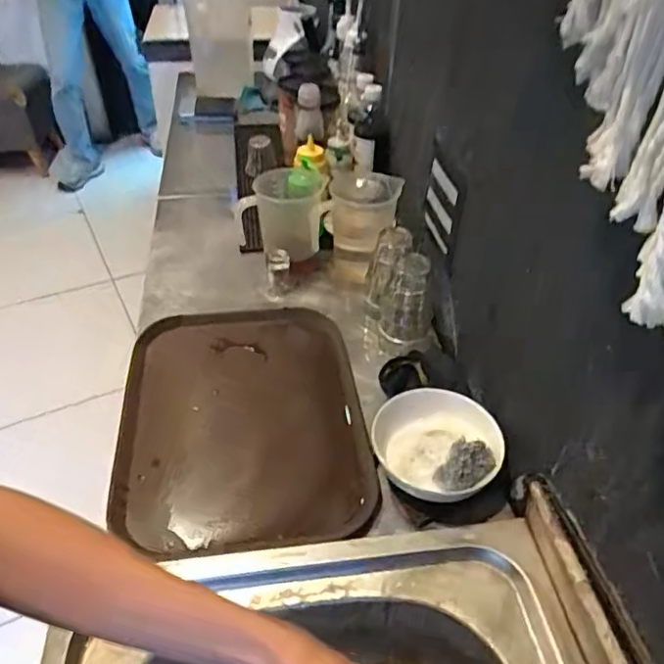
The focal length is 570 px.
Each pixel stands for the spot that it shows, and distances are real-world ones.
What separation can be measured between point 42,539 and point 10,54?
2.597 m

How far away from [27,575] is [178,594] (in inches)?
3.69

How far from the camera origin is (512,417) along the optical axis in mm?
717

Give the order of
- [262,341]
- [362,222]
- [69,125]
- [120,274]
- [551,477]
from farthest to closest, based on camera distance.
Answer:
[69,125], [120,274], [362,222], [262,341], [551,477]

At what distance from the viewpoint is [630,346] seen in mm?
466

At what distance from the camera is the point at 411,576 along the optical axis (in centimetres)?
58.8

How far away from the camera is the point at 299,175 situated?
98.0cm

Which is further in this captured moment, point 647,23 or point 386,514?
point 386,514

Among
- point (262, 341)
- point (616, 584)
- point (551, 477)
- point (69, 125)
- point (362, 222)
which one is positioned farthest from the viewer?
point (69, 125)

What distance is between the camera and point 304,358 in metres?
0.851

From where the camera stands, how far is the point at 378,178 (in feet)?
3.284

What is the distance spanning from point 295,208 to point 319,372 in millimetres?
265

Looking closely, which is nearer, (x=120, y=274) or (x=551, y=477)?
(x=551, y=477)

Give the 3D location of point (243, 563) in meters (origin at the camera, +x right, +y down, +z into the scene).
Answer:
(-0.092, 0.239, 0.593)

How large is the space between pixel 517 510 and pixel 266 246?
0.595 m

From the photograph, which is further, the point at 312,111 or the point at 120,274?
the point at 120,274

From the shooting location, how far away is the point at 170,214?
3.811ft

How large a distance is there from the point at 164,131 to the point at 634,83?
1724 mm

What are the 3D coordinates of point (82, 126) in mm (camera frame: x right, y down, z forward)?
(-1097, -903, 2524)

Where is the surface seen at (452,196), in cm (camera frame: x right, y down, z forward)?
(16.4, -18.4, 77.6)

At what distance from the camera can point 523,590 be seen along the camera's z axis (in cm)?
56.9

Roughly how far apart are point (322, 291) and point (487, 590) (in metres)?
0.541

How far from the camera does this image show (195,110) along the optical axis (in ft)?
4.599
